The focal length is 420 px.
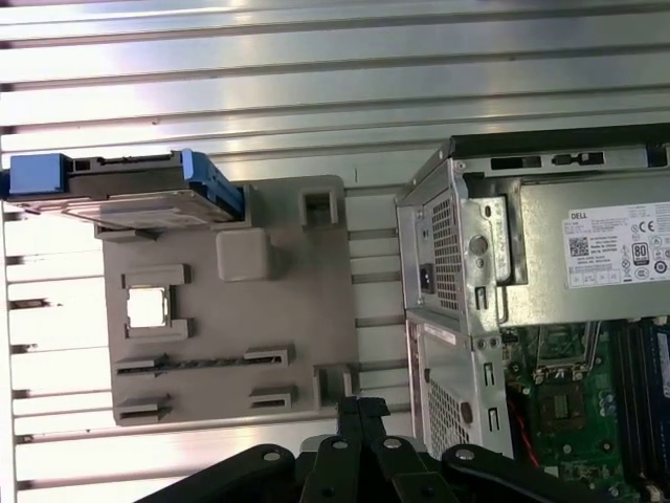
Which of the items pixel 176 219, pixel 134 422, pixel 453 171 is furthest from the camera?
pixel 134 422

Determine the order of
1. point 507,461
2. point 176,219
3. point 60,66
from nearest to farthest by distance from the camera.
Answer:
point 507,461, point 176,219, point 60,66

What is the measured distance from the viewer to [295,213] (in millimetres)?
372

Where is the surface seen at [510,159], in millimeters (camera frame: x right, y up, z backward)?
(92, 51, -214)

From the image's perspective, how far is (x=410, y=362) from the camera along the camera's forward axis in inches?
14.27

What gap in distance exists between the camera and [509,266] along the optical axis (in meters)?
0.210

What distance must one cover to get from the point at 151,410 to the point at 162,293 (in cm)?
9.6

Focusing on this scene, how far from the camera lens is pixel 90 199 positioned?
8.74 inches

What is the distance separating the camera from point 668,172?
222 mm

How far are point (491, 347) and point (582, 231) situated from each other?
8.3 centimetres

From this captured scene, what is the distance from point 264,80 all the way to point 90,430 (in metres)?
0.355

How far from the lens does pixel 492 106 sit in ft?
1.275

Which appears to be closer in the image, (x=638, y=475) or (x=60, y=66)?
(x=638, y=475)

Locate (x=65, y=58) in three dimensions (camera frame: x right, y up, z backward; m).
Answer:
(-0.249, 0.185, -0.381)

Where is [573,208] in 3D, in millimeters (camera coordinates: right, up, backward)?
(130, 27, -223)

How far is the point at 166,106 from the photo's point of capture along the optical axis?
1.250ft

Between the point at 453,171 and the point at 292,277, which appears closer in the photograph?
the point at 453,171

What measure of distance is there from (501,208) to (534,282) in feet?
0.150

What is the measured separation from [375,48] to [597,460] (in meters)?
0.421

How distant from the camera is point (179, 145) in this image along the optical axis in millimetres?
380

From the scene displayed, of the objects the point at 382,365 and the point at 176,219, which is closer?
the point at 176,219

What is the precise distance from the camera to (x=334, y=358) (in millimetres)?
369

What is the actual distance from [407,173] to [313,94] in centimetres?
11.4
